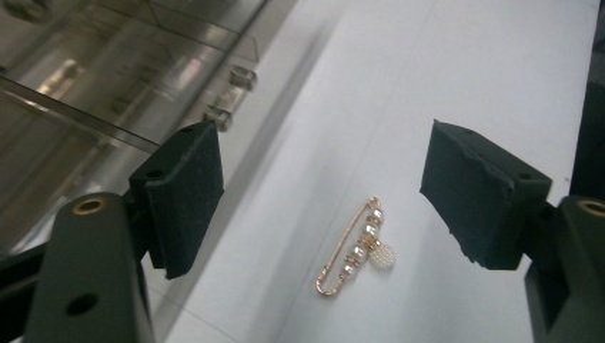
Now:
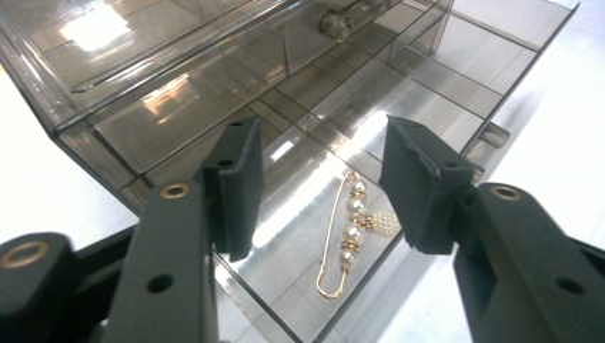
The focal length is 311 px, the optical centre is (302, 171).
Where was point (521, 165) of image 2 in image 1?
[316, 93]
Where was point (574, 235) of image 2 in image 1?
[357, 145]
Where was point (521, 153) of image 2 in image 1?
[316, 82]
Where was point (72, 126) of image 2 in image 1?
out of view
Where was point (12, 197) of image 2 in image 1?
out of view
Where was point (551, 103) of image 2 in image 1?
[343, 27]
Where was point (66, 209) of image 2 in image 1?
out of view
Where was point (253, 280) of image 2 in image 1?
hidden
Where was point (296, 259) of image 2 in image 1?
hidden
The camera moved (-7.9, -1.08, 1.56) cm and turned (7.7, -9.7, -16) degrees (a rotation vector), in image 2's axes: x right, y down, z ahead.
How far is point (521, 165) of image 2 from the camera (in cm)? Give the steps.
In image 1: (316, 93)
Lens distortion: small
Without the rotation = (316, 93) rotated by (-7.7, 9.7, 16) degrees = (384, 148)
Shift in x = 384 - 521 = -137 px
Pixels from centre = 384 - 302 = 82 px
Depth = (focal length × move right - pixels from centre × move ahead) / shift = (311 × (-7.9) - 82 × 1.56) / (-137) = (-2456.9 - 127.92) / (-137) = -2584.82 / (-137) = 18.9 cm
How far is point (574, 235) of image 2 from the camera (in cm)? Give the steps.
In image 1: (357, 145)
Lens distortion: small
Without the rotation = (357, 145) rotated by (-7.7, 9.7, 16) degrees = (412, 211)
Shift in x = 412 - 574 = -162 px
Pixels from centre = 412 - 302 = 110 px
Depth = (focal length × move right - pixels from centre × move ahead) / shift = (311 × (-7.9) - 110 × 1.56) / (-162) = (-2456.9 - 171.6) / (-162) = -2628.5 / (-162) = 16.2 cm
